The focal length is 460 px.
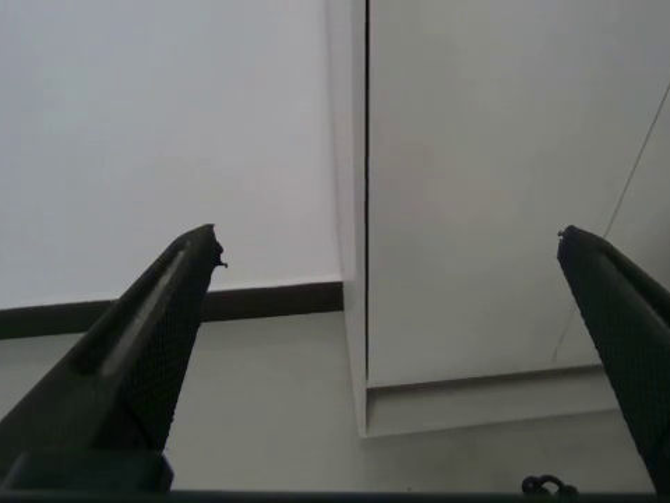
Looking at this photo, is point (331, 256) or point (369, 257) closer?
point (369, 257)

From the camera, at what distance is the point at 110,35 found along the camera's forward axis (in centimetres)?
60.6

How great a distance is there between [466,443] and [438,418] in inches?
2.27

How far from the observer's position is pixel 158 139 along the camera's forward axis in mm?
687

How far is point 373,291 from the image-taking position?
0.506 m

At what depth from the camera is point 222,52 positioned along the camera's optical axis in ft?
2.055

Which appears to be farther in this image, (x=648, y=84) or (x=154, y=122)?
(x=154, y=122)

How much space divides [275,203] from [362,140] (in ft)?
1.285

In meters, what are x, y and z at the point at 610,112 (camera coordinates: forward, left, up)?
(0.404, -0.253, 0.127)

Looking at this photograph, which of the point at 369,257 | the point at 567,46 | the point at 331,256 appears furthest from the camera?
the point at 331,256

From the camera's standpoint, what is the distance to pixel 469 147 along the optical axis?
1.346 ft

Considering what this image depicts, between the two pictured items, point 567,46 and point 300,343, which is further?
point 300,343

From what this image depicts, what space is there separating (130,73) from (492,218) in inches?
20.39

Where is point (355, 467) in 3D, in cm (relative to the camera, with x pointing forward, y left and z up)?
(69.3, -3.1, -33.3)

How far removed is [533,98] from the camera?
0.389 m

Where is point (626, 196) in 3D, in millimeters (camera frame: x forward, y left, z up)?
(465, -308, 58)

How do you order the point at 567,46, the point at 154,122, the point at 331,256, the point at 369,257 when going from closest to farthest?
1. the point at 567,46
2. the point at 369,257
3. the point at 154,122
4. the point at 331,256

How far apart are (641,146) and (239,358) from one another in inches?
27.31

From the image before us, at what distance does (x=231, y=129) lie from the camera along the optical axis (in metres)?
0.687

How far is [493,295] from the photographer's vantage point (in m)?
0.535

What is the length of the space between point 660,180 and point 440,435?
49.0 cm

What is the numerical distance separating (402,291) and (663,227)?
1.003ft

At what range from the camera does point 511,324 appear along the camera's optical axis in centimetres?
57.6
